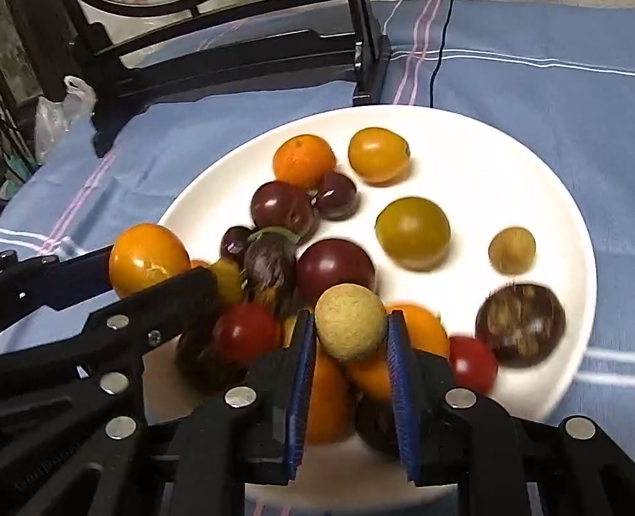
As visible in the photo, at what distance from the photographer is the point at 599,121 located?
24.9 centimetres

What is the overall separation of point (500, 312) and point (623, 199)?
0.140 m

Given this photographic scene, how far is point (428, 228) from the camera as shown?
193mm

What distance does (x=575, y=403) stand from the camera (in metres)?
0.149

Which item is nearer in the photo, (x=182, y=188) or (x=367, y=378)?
(x=367, y=378)

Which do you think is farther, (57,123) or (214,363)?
(57,123)

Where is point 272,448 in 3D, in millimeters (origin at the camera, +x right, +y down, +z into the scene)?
(-9, 38, 72)

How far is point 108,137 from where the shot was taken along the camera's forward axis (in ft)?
1.438

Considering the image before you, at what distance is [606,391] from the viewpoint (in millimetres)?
146

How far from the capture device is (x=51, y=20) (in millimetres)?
1042

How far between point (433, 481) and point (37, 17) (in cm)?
166.8

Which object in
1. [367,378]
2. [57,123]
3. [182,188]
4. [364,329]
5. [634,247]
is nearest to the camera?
[364,329]

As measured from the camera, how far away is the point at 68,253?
0.308 meters

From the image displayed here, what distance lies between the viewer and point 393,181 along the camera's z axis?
0.846 ft

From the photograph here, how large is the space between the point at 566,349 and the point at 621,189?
14.7cm

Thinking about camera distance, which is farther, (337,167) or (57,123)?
(57,123)

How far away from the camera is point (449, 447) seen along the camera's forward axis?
2.70 inches

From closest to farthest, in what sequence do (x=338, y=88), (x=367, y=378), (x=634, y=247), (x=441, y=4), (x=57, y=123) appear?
1. (x=367, y=378)
2. (x=634, y=247)
3. (x=338, y=88)
4. (x=441, y=4)
5. (x=57, y=123)

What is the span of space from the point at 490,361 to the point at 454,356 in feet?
0.050

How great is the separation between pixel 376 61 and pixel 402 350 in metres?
0.318

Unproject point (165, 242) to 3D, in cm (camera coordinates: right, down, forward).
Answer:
(-5.9, -0.5, 14.6)

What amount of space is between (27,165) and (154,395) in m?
2.202

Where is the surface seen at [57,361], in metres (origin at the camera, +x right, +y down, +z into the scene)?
(-0.066, 0.027, 0.083)
